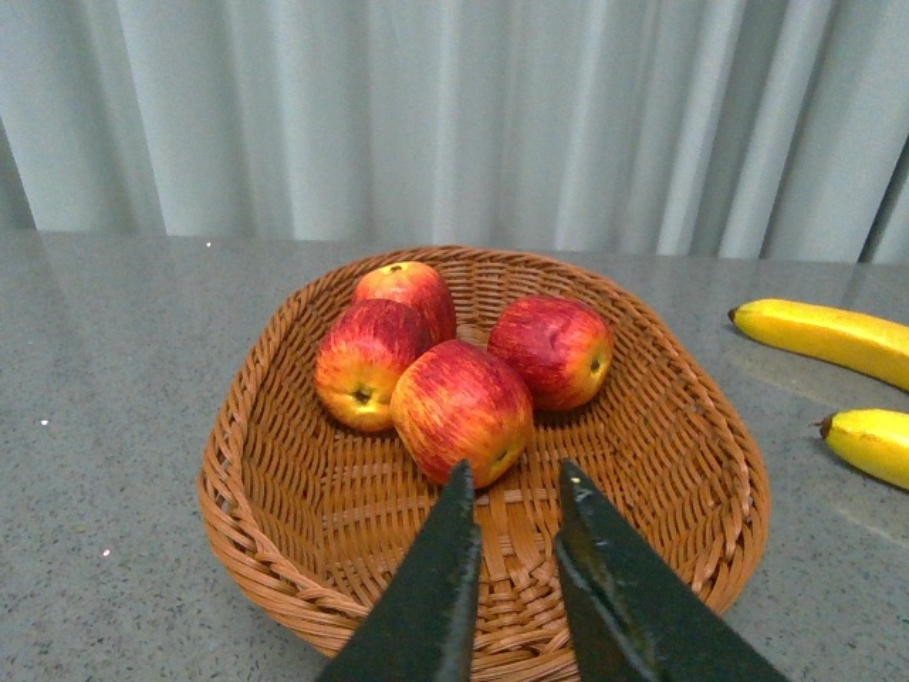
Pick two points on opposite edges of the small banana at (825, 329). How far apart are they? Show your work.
Actual size ≈ 3.9 cm
Endpoints: (816, 357), (832, 309)
Size in the image = √((832 − 816)² + (357 − 309)²) = 51 px
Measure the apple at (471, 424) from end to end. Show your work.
Actual size ≈ 6.9 cm
Endpoints: (411, 365), (512, 465)
Size in the image = √((512 − 411)² + (465 − 365)²) = 142 px
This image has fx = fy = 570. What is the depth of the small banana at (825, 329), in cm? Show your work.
Depth = focal length × actual size / size in the image = 570 × 3.9 / 51 = 43.6 cm
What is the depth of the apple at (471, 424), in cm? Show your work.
Depth = focal length × actual size / size in the image = 570 × 6.9 / 142 = 27.7 cm
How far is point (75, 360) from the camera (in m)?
0.42
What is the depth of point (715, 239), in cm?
66.6
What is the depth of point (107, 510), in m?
0.29
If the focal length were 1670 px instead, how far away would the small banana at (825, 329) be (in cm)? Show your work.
Depth = focal length × actual size / size in the image = 1670 × 3.9 / 51 = 127.7 cm
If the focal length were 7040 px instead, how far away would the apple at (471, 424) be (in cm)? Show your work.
Depth = focal length × actual size / size in the image = 7040 × 6.9 / 142 = 342.1 cm
